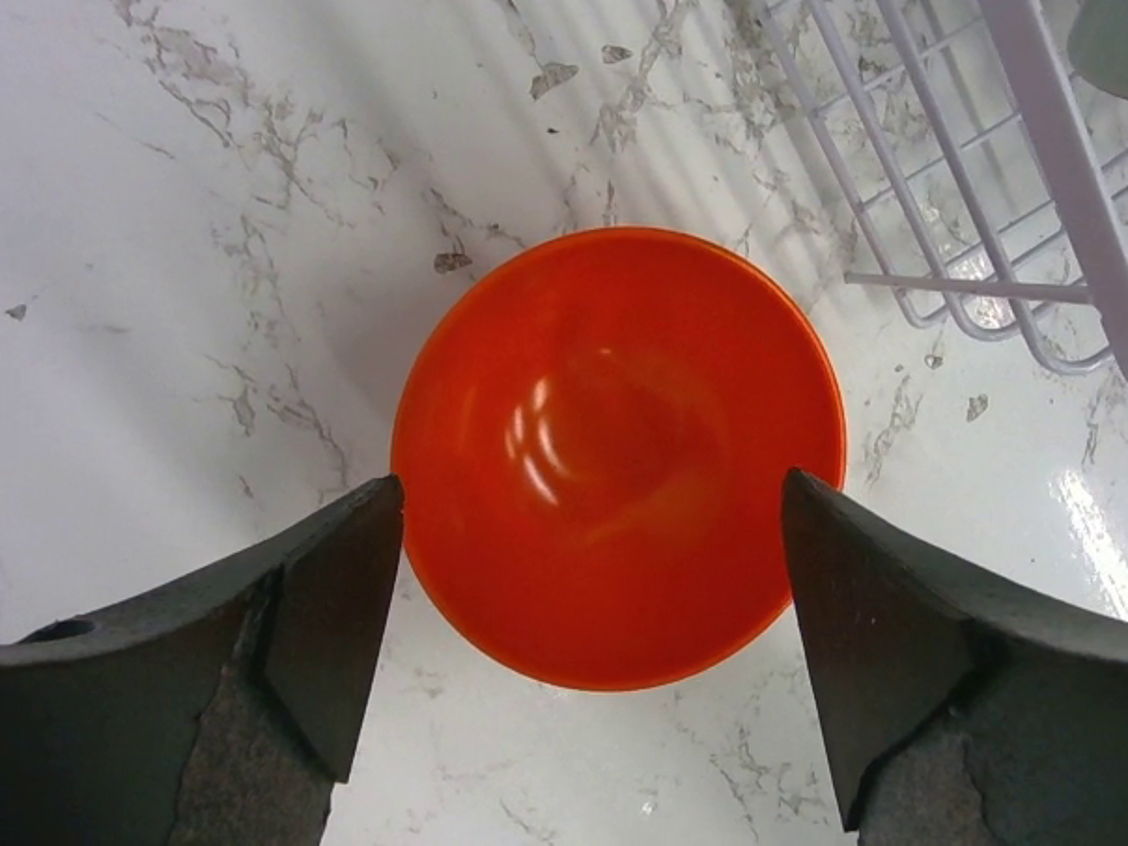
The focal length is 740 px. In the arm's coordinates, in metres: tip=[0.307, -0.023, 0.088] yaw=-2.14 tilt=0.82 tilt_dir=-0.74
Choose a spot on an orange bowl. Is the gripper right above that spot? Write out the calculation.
Orange bowl: at (611, 406)
Where the gripper would land: (555, 450)
Error right in the image ≈ 0.016 m
Error up in the image ≈ 0.012 m
Image right, in the arm's axes = (cos(yaw), sin(yaw)) = (cos(-2.14), sin(-2.14)) = (-0.539, -0.842)
Image up, in the arm's axes = (-sin(yaw), cos(yaw)) = (0.842, -0.539)
Move = error right × image right + error up × image up = 0.016 × (-0.539, -0.842) + 0.012 × (0.842, -0.539) = (0.001, -0.020) m
Target = tip + move = (0.307, -0.023) + (0.001, -0.020) = (0.308, -0.043) m
Length of the move = √(0.001² + (-0.020)²) = 0.02002 m
Lined up (within 0.02 m)? 0.02002 ≥ 0.02, so no
